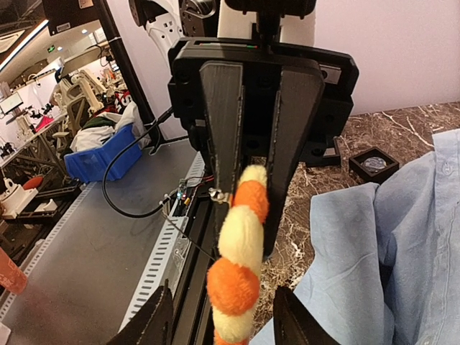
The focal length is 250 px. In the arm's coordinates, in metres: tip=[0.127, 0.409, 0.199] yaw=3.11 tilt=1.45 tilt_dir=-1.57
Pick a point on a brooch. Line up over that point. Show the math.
Brooch: pixel (221, 196)
Spot straight below the gripper: below the picture
Error right in the picture ≈ 0.010 m
Error up in the picture ≈ 0.015 m
Picture right, in the arm's axes = (cos(yaw), sin(yaw)) = (cos(3.11), sin(3.11)) = (-1.000, 0.032)
Picture up, in the arm's axes = (-sin(yaw), cos(yaw)) = (-0.032, -1.000)
Move = error right × picture right + error up × picture up = 0.010 × (-1.000, 0.032) + 0.015 × (-0.032, -1.000) = (-0.010, -0.015) m
New position = tip + move = (0.127, 0.409) + (-0.010, -0.015) = (0.117, 0.394) m
Distance to move = √((-0.010)² + (-0.015)²) = 0.018 m
Lined up already (within 0.02 m)? 0.018 < 0.02, so yes
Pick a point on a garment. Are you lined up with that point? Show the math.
Garment: pixel (402, 244)
Spot straight below the gripper: below the picture
Error right in the picture ≈ 0.144 m
Error up in the picture ≈ 0.064 m
Picture right, in the arm's axes = (cos(yaw), sin(yaw)) = (cos(3.11), sin(3.11)) = (-1.000, 0.032)
Picture up, in the arm's axes = (-sin(yaw), cos(yaw)) = (-0.032, -1.000)
Move = error right × picture right + error up × picture up = 0.144 × (-1.000, 0.032) + 0.064 × (-0.032, -1.000) = (-0.146, -0.059) m
New position = tip + move = (0.127, 0.409) + (-0.146, -0.059) = (-0.019, 0.350) m
Distance to move = √((-0.146)² + (-0.059)²) = 0.157 m
Lined up (within 0.02 m)? 0.157 ≥ 0.02, so no
